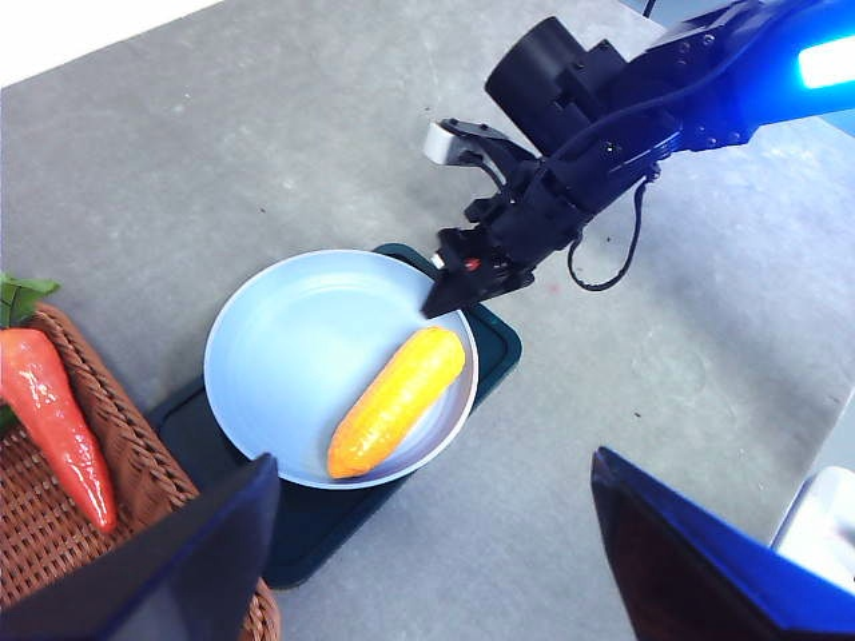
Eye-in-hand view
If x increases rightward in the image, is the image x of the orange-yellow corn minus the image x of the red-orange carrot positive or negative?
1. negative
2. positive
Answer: 2. positive
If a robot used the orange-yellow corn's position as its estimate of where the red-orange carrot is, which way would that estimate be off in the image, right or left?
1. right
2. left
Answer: 1. right
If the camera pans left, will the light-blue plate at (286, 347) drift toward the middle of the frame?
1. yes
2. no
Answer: 1. yes
